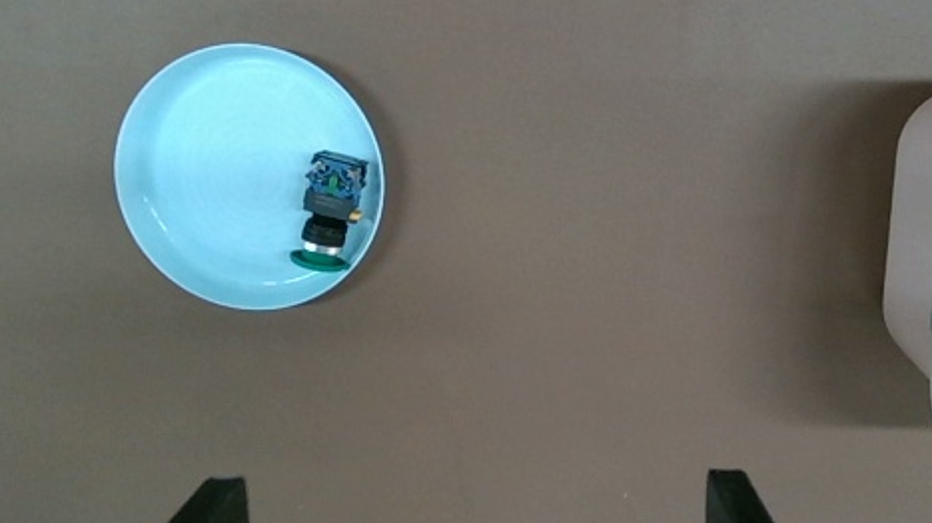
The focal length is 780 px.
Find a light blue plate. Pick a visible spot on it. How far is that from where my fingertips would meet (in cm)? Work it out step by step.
Where the fingertips would meet: pixel (483, 487), depth ≈ 16.4 cm
Light blue plate: pixel (220, 134), depth ≈ 53.6 cm
Forward = object depth - fingertip depth = 53.6 - 16.4 = 37.2 cm
Right of the fingertips ≈ -20.6 cm
Down from the fingertips ≈ -10.4 cm
Distance = √(forward² + right² + down²) = √(37.2² + (-20.6)² + (-10.4)²) = 43.8 cm
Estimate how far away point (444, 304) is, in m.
0.560
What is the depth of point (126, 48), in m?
0.530
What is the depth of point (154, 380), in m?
0.574
